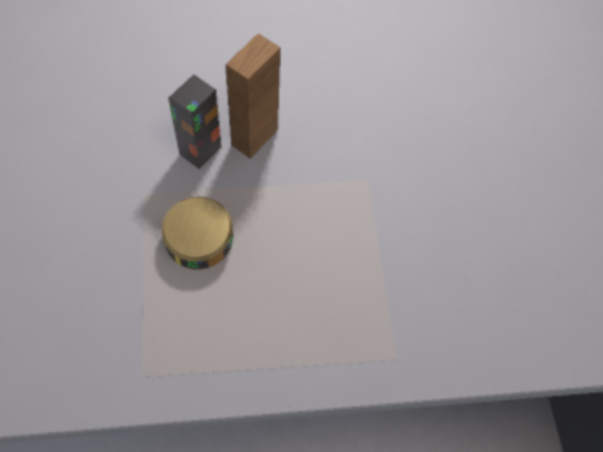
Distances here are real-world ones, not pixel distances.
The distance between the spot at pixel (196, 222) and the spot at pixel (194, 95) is 15.0 cm.
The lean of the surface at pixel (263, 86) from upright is 0°.
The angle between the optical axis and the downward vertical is 25°.
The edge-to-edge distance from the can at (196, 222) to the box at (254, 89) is 8.7 cm.
